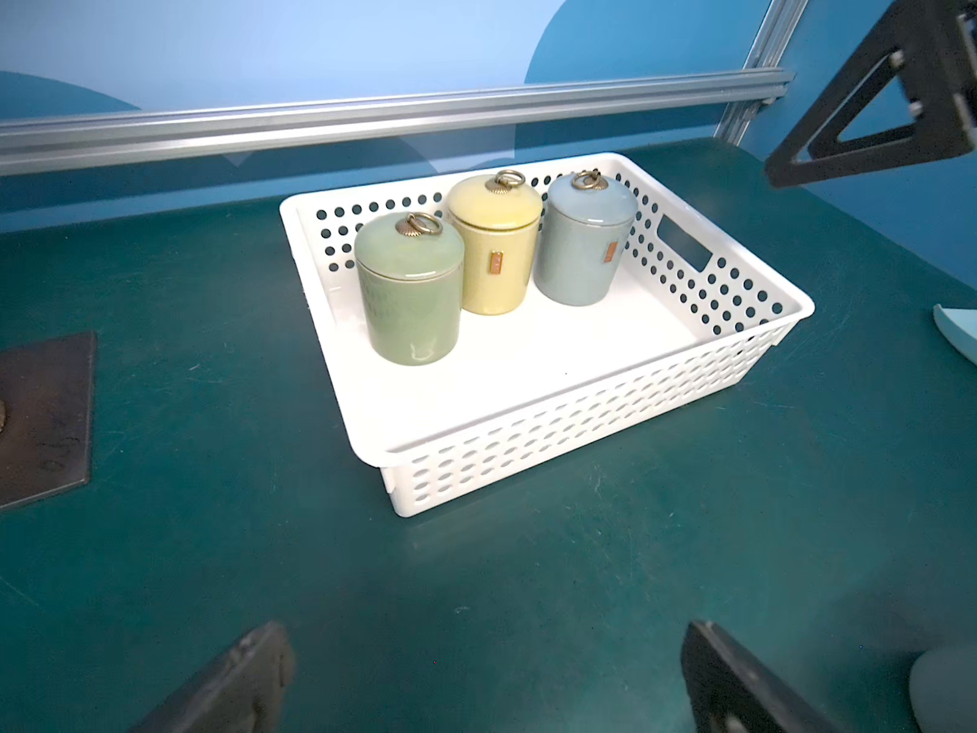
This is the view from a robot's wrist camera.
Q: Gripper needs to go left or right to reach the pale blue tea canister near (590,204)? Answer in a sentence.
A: Measured against the claw, the pale blue tea canister near (590,204) lies right.
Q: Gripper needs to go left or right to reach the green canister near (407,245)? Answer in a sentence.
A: Measured against the claw, the green canister near (407,245) lies left.
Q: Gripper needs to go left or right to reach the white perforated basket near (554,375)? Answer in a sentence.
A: Measured against the claw, the white perforated basket near (554,375) lies right.
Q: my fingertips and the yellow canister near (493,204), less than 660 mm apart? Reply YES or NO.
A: YES
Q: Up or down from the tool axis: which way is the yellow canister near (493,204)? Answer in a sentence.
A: To aim directly at the yellow canister near (493,204), the end effector must shift, in its own frame, up.
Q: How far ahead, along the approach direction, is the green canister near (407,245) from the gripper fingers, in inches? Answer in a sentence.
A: Ignoring sideways offset, the green canister near (407,245) is ahead of the fingertips along the gripper's axis by 9.1 in.
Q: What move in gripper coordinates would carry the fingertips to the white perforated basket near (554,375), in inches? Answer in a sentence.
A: The fingertips will meet the white perforated basket near (554,375) after a gripper-frame move of 2.1 in to the right, 1.9 in down and 9.7 in forward.
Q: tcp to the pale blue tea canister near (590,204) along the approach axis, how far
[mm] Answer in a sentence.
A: The approach-axis offset between the TCP and the pale blue tea canister near (590,204) is 310 mm.
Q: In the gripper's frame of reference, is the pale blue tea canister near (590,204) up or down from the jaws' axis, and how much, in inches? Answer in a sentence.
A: In the gripper's own frame, the vertical correction needed to align with the pale blue tea canister near (590,204) is 2.7 in up.
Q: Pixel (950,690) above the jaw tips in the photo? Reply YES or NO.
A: NO.
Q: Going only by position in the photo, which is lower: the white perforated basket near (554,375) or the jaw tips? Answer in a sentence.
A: In the photo, the jaw tips appear lower than the white perforated basket near (554,375).
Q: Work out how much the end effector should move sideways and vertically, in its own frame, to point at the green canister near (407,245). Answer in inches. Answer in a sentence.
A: The in-plane displacement from the gripper axis to the green canister near (407,245) amounts to 2.2 in to the left and 1.9 in up.
